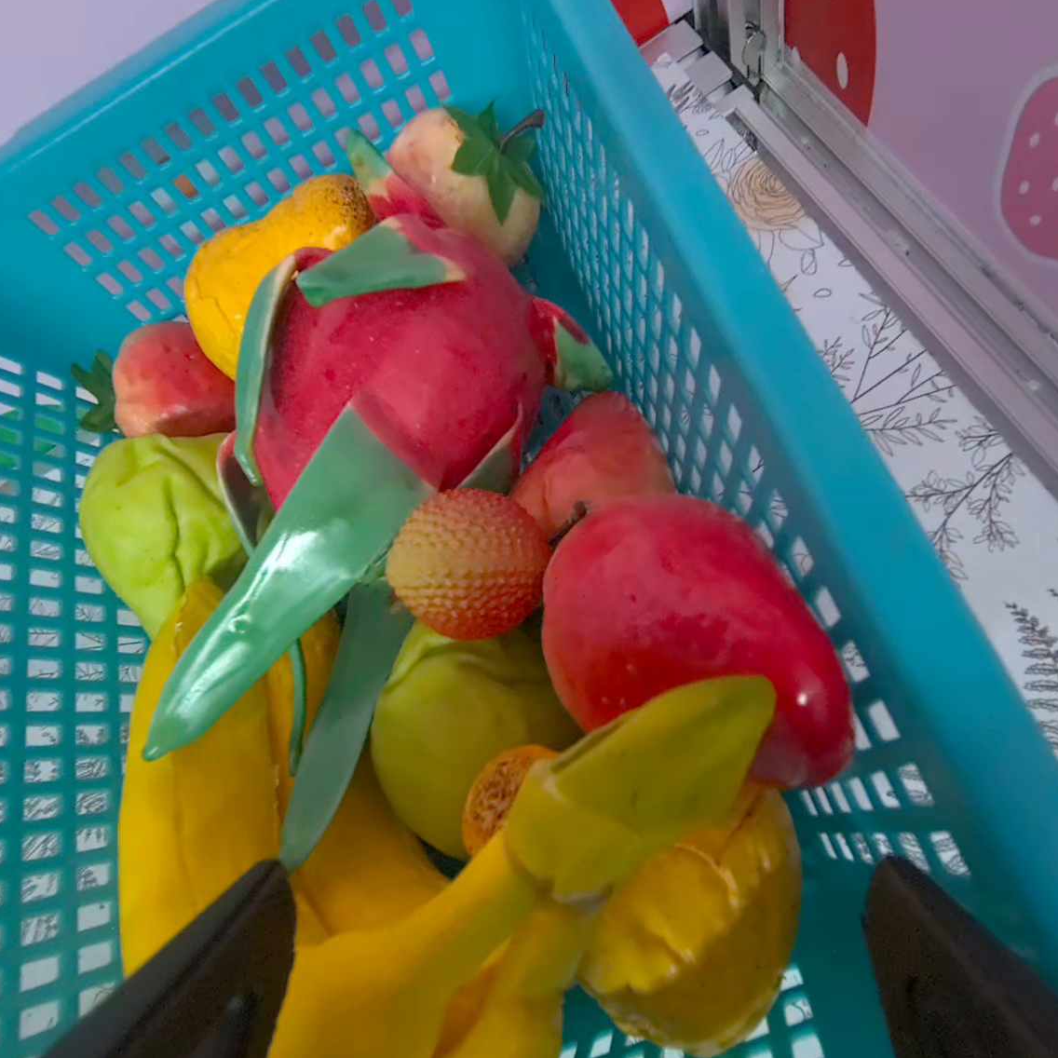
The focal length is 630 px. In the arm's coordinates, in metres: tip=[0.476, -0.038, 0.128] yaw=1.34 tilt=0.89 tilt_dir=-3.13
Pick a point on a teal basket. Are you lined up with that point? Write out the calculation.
Teal basket: at (714, 403)
Spot straight below the gripper: (575, 897)
Gap right in the image ≈ 0.026 m
Gap up in the image ≈ 0.094 m
Image right, in the arm's axes = (cos(yaw), sin(yaw)) = (cos(1.34), sin(1.34)) = (0.229, 0.973)
Image up, in the arm's axes = (-sin(yaw), cos(yaw)) = (-0.973, 0.229)
Move = gap right × image right + gap up × image up = 0.026 × (0.229, 0.973) + 0.094 × (-0.973, 0.229) = (-0.086, 0.047) m
Goal = tip + move = (0.476, -0.038) + (-0.086, 0.047) = (0.390, 0.009) m
Distance to move = √((-0.086)² + 0.047²) = 0.098 m
Lined up (within 0.02 m)? 0.098 ≥ 0.02, so no
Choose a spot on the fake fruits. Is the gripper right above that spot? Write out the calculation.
Fake fruits: at (432, 576)
Spot straight below the gripper: (575, 897)
Gap right in the image ≈ -0.041 m
Gap up in the image ≈ 0.059 m
Image right, in the arm's axes = (cos(yaw), sin(yaw)) = (cos(1.34), sin(1.34)) = (0.229, 0.973)
Image up, in the arm's axes = (-sin(yaw), cos(yaw)) = (-0.973, 0.229)
Move = gap right × image right + gap up × image up = -0.041 × (0.229, 0.973) + 0.059 × (-0.973, 0.229) = (-0.067, -0.026) m
Goal = tip + move = (0.476, -0.038) + (-0.067, -0.026) = (0.409, -0.064) m
Distance to move = √((-0.067)² + (-0.026)²) = 0.072 m
Lined up (within 0.02 m)? 0.072 ≥ 0.02, so no
